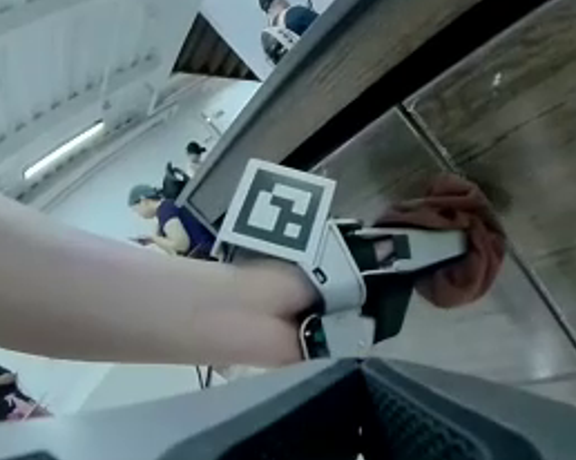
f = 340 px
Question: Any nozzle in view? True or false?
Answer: false

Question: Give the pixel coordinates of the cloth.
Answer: x=485, y=269

